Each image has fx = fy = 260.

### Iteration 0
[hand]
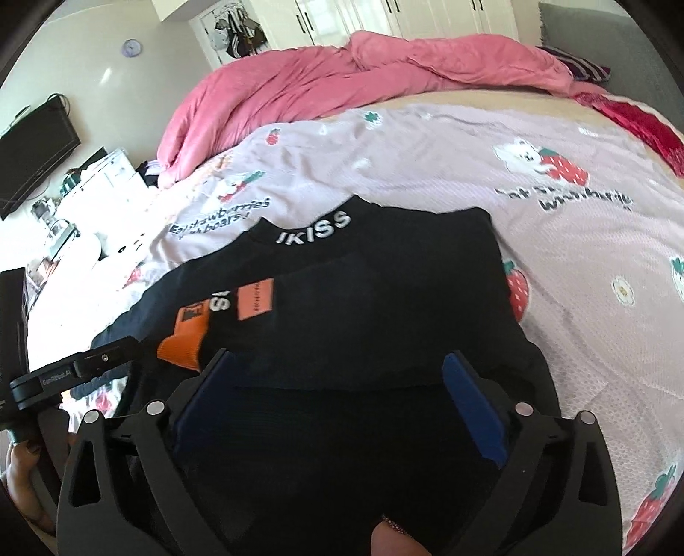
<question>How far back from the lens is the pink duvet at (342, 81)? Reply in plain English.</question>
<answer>Looks like 743 millimetres.</answer>
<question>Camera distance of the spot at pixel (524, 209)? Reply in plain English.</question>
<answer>That's 235 millimetres.</answer>
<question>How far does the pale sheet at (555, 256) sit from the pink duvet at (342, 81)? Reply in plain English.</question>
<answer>Roughly 908 millimetres in a straight line.</answer>
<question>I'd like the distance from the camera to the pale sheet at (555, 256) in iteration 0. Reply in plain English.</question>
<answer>188 millimetres or so.</answer>
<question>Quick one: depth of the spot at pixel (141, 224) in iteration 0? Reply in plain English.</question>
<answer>Looks like 645 millimetres.</answer>

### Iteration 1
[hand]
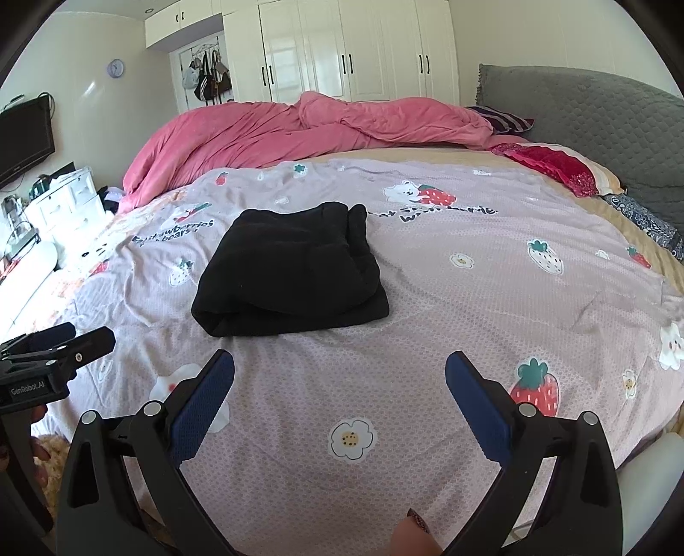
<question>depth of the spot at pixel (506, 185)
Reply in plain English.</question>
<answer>It's roughly 536 millimetres from the lens.</answer>
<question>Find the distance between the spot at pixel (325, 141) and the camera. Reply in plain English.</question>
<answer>Around 1004 millimetres.</answer>
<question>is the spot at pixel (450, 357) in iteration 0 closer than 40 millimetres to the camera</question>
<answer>no</answer>
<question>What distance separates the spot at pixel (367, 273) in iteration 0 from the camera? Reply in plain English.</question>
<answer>232 millimetres, roughly.</answer>
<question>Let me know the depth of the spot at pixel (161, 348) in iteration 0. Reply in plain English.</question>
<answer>That's 217 millimetres.</answer>
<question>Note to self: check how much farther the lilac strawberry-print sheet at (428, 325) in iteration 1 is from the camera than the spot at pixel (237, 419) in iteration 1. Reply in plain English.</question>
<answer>I'd say 55 millimetres.</answer>
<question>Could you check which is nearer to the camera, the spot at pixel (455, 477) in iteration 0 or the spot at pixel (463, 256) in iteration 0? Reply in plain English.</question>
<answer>It looks like the spot at pixel (455, 477) in iteration 0 is nearer.</answer>
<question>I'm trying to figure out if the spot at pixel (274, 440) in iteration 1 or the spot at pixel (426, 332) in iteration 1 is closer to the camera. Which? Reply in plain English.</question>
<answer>The spot at pixel (274, 440) in iteration 1 is closer to the camera.</answer>
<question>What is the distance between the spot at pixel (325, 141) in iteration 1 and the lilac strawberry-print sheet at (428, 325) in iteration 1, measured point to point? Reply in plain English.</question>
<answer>My estimate is 1006 millimetres.</answer>
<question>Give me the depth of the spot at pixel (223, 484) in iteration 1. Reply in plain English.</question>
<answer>Depth: 136 millimetres.</answer>
